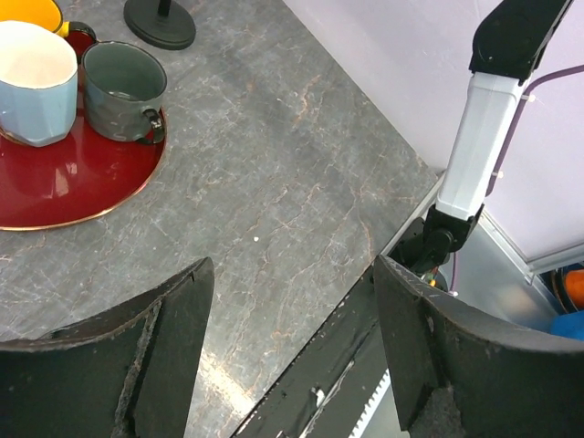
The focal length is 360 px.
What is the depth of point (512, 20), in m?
0.360
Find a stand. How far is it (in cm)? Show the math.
Pixel: (162, 23)
Opposite edges: (127, 25), (194, 25)
Span in pixels = 194 - 127 = 67 px
Real span ≈ 10.9 cm
Depth = focal length × real span / span in pixels = 360 × 10.9 / 67 = 58.6 cm
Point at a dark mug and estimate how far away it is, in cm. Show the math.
Pixel: (124, 87)
Opposite edges: (124, 43), (124, 140)
Span in pixels = 140 - 43 = 97 px
Real span ≈ 11.5 cm
Depth = focal length × real span / span in pixels = 360 × 11.5 / 97 = 42.7 cm
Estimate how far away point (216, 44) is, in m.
0.635
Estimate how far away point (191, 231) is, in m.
0.463
